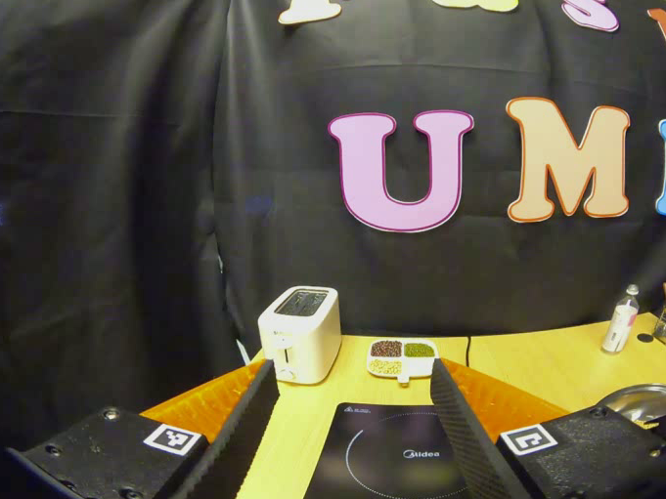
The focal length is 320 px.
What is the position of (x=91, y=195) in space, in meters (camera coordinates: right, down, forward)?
(-0.479, -0.106, 0.472)

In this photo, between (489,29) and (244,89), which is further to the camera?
(244,89)

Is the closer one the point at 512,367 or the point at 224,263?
the point at 512,367

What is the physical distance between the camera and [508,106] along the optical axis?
0.497m

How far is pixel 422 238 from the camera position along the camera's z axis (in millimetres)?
668

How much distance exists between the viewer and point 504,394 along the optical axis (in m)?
0.102

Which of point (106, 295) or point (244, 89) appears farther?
point (244, 89)

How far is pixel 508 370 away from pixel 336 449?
43.0 cm

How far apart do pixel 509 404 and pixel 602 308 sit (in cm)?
79.8

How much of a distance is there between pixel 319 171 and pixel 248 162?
193 mm

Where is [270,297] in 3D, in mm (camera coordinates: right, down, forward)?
(-169, 148, 824)

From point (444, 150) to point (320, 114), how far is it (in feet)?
0.985

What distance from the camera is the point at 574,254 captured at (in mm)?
563

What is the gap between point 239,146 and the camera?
74.4 cm

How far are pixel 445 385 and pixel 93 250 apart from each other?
0.649 meters

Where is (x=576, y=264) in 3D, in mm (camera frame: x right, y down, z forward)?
(563, 53, 567)

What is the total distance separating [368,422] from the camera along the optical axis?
0.425m

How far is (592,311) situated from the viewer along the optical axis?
58.7 centimetres

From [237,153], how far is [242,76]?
253 mm

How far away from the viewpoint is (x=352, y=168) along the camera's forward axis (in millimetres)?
674

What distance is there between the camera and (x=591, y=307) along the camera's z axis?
1.917 ft
